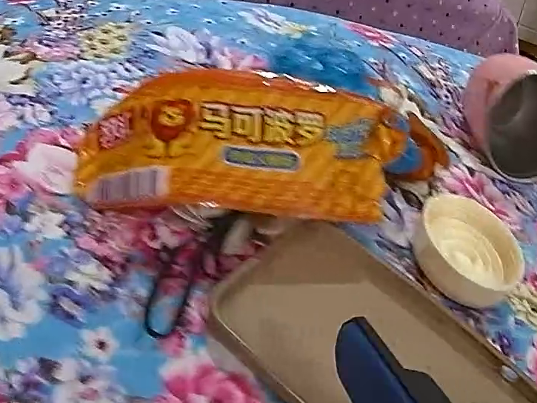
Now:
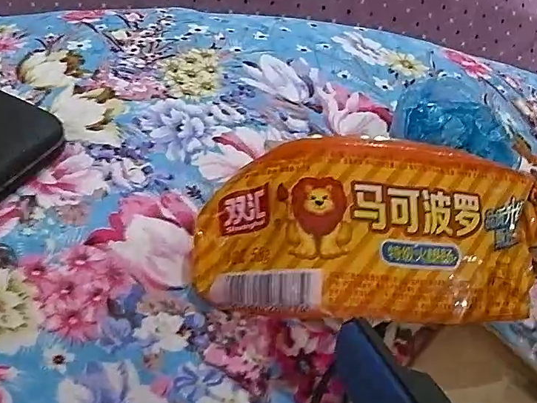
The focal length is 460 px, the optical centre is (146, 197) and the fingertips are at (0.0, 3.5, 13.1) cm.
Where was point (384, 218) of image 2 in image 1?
[228, 129]
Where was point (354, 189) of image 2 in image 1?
[202, 107]
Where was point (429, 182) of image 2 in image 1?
[272, 102]
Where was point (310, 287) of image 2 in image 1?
[159, 180]
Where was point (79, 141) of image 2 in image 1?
[2, 93]
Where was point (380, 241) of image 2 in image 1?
[223, 146]
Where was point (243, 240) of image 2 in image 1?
[113, 152]
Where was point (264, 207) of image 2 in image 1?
[130, 126]
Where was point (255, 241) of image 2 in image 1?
[121, 151]
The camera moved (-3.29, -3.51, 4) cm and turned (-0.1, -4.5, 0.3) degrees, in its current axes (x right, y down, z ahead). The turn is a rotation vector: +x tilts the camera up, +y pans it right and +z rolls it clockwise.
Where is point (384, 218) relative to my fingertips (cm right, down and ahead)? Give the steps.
In image 1: (228, 129)
Lens distortion: too large to triangulate
Estimated depth ~ 13.9 cm
Right of the camera ~ 8.0 cm
Down from the camera ~ 0.7 cm
Offset = (right, down, depth) - fingertips = (8.0, 0.7, 13.9) - (0.0, 3.5, 13.1) = (8.0, -2.8, 0.8) cm
Between the fingers? no
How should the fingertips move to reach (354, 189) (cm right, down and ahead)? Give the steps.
In image 1: (202, 107)
Lens distortion: too large to triangulate
Estimated depth ~ 14.5 cm
Right of the camera ~ 7.1 cm
Down from the camera ~ -0.3 cm
Offset = (right, down, depth) - fingertips = (7.1, -0.3, 14.5) - (0.0, 3.5, 13.1) = (7.1, -3.8, 1.4) cm
Between the fingers? no
